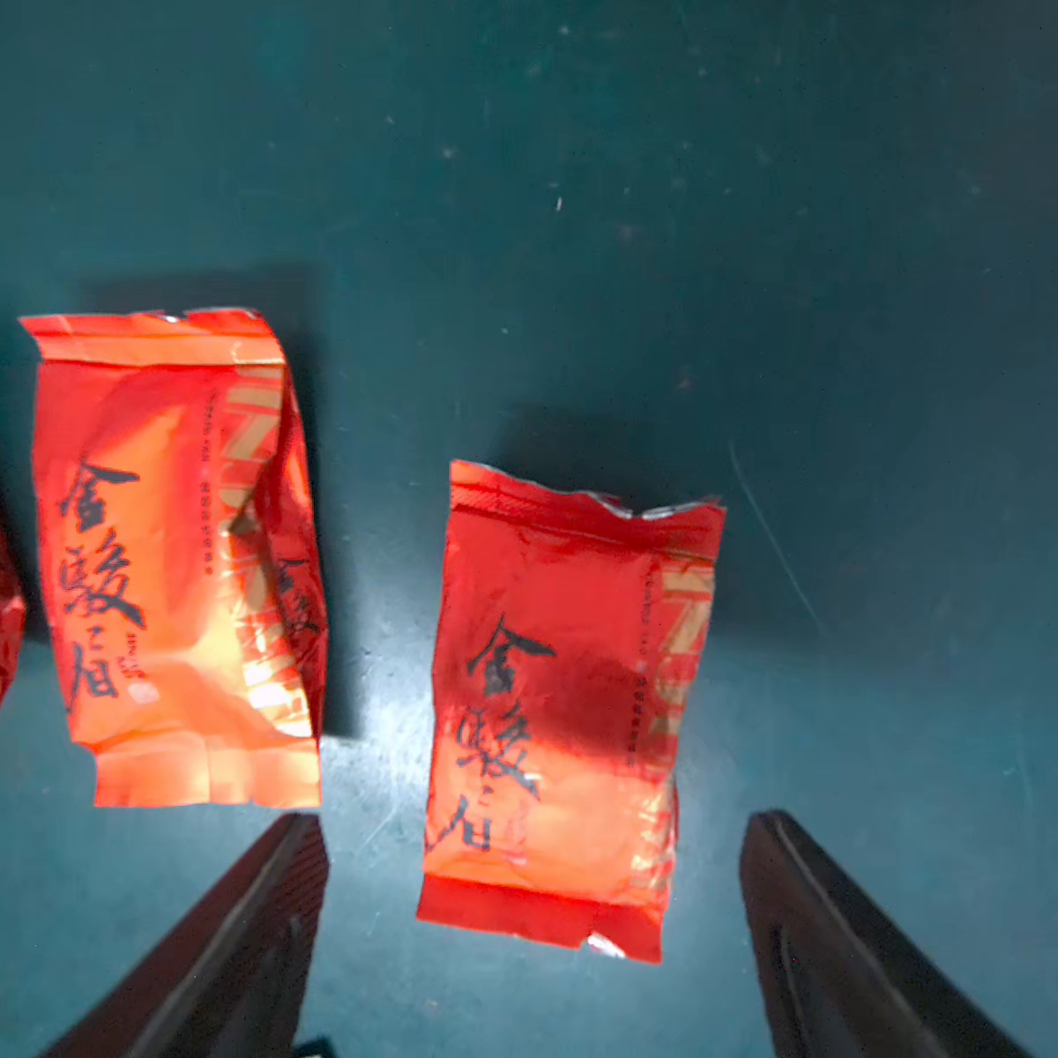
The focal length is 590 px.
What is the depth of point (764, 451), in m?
0.133
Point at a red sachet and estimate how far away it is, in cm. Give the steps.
Pixel: (574, 582)
Endpoints: (523, 937), (587, 493)
Span in pixels = sqrt((587 - 523)^2 + (937 - 493)^2) = 449 px
Physical span ≈ 9.5 cm
Distance from the camera = focal length * physical span / span in pixels = 590 * 9.5 / 449 = 12.5 cm
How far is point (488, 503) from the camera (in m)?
0.123
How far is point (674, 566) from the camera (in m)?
0.115
